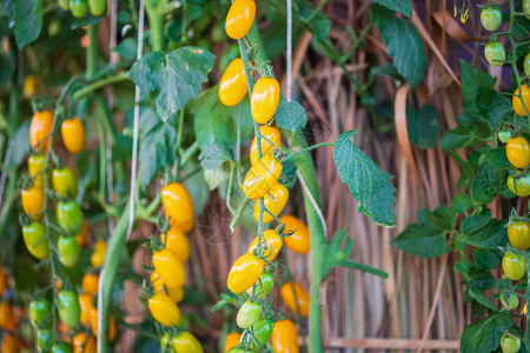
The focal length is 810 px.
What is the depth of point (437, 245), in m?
0.685
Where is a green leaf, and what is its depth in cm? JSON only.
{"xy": [365, 180], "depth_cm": 56.9}
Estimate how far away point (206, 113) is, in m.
0.686
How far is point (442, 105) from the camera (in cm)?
74.5
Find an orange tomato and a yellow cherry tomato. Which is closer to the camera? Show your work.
Orange tomato: pixel (40, 131), depth ≈ 74.0 cm
Yellow cherry tomato: pixel (178, 205), depth ≈ 66.1 cm
Compare the depths: 66.1 < 74.0
Closer to the camera: yellow cherry tomato
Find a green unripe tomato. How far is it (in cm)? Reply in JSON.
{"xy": [68, 308], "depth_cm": 71.7}
